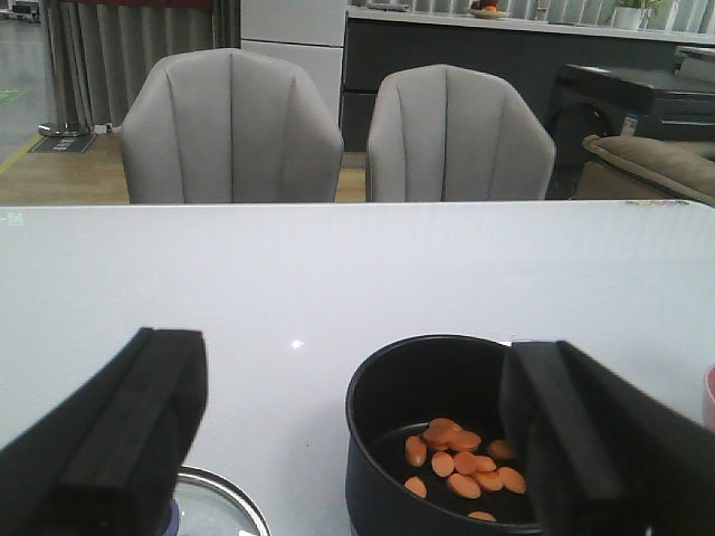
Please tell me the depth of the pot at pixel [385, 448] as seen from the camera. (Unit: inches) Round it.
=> 17 inches.
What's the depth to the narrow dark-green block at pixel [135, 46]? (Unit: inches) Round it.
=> No narrow dark-green block visible.
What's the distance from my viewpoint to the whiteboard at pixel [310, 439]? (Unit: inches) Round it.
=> Whiteboard not found.
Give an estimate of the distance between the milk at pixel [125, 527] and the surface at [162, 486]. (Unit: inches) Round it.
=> Milk not found.
